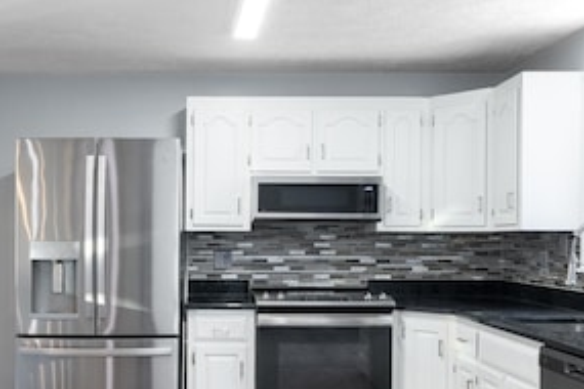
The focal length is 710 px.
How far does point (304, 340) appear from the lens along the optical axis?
403 centimetres

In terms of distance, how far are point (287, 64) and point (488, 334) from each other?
6.77 ft

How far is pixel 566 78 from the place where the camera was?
3.74 metres

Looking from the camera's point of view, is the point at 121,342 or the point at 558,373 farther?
the point at 121,342

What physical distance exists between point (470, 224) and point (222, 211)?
4.83 feet

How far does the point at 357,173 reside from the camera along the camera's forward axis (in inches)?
171

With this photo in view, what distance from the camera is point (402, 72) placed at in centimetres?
479

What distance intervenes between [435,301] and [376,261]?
0.48 meters

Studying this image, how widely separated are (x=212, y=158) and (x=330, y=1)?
1.39 m

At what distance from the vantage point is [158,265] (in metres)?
3.96

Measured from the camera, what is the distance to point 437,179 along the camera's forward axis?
14.3ft

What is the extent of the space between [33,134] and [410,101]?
8.11ft

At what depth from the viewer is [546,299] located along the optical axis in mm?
4127

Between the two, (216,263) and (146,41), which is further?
(216,263)

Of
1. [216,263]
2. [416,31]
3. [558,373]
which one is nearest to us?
[558,373]

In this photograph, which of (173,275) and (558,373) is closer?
(558,373)

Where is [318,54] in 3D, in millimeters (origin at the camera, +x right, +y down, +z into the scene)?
(149, -825, 4231)

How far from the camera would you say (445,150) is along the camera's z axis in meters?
4.34

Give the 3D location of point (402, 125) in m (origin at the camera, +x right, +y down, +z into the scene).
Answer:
(0.66, -0.41, 4.38)

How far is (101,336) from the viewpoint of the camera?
390 cm

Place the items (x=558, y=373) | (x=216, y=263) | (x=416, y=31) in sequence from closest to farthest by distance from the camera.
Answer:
(x=558, y=373) → (x=416, y=31) → (x=216, y=263)

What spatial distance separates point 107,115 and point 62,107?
31cm

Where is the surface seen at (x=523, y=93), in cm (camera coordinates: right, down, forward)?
(118, -51, 374)
